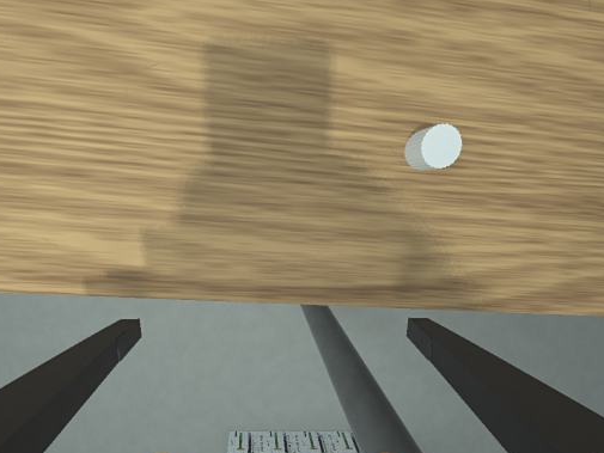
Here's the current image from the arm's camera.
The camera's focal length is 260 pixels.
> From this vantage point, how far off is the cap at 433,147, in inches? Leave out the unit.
4.2
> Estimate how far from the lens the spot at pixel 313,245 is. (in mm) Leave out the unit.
116
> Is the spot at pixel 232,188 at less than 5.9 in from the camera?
Yes.
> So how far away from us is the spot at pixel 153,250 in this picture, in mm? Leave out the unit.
103
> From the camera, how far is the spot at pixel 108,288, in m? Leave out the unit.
0.101
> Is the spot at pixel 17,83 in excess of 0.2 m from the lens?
No.
